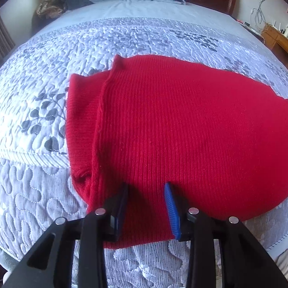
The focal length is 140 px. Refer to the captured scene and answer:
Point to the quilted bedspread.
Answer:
[25,188]

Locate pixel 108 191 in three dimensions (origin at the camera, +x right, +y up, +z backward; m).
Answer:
(-0.030, -0.039, -0.105)

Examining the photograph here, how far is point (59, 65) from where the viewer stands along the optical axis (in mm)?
228

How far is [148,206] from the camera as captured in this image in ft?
0.349

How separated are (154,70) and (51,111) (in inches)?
6.45

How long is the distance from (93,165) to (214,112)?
0.151 meters

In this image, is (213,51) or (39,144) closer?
(39,144)

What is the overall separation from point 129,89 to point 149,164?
0.097m

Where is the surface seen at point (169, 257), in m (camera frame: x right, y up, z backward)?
(0.025, -0.109, -0.096)

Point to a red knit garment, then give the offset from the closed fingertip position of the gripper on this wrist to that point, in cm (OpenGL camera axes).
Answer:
(190, 133), offset (4.7, 5.3, -0.8)

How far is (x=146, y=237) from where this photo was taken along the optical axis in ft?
0.313

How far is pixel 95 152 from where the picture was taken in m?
0.117

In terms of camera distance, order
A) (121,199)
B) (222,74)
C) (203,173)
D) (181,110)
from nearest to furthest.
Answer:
(121,199)
(203,173)
(181,110)
(222,74)

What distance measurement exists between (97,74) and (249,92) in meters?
0.275

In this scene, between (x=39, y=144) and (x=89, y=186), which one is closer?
(x=89, y=186)

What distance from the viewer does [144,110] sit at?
14.5 centimetres

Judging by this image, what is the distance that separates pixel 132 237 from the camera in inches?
3.69

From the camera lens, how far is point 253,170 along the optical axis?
122mm

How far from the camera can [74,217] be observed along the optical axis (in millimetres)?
107
